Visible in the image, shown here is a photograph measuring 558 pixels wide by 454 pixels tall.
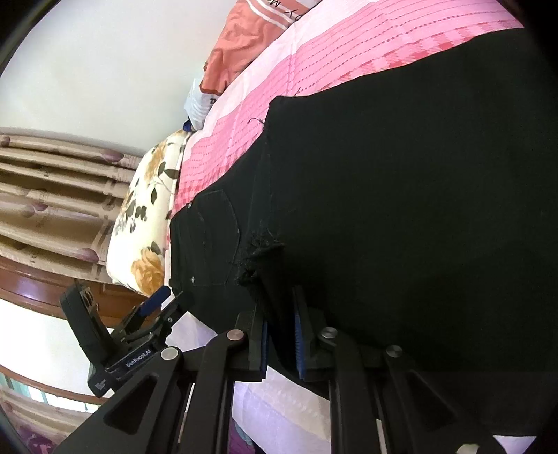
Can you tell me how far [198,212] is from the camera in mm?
272

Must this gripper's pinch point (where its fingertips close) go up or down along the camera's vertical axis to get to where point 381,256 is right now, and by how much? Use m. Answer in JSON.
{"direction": "up", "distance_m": 0.027}

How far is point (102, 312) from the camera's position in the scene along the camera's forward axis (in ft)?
2.762

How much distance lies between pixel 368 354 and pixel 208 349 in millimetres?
61

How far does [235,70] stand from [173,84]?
0.345 m

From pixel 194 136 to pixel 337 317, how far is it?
0.634m

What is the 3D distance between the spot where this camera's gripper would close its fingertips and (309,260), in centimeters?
3.0

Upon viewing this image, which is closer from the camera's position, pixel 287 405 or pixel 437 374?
pixel 437 374

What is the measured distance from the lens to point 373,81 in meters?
0.113

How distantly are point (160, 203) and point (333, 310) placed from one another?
65.4 centimetres

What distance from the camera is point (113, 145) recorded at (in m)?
0.845

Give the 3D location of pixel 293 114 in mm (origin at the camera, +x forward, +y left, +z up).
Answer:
(159, -14, 102)

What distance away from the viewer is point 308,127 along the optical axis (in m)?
0.149

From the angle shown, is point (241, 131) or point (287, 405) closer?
point (287, 405)

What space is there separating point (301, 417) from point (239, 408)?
0.080 meters

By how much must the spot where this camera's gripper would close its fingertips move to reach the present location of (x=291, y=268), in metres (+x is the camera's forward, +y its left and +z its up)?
(0.017, -0.009, 0.015)

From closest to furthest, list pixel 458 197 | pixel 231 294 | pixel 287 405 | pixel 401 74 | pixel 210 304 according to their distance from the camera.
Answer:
pixel 458 197, pixel 401 74, pixel 287 405, pixel 231 294, pixel 210 304

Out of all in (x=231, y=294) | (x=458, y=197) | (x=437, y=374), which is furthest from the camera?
(x=231, y=294)

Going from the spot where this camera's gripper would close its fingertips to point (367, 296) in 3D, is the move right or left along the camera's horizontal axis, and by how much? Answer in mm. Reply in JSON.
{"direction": "right", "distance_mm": 46}

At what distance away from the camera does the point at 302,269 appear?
0.458ft

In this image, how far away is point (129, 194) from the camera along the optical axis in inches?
29.06

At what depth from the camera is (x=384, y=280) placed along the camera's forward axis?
97 millimetres

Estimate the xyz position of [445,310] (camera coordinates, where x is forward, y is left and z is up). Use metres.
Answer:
(0.070, -0.075, -0.033)

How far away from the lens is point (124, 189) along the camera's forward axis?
2.914ft

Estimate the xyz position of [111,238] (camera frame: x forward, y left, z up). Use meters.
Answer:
(0.707, 0.698, -0.007)

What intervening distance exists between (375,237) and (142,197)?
0.780m
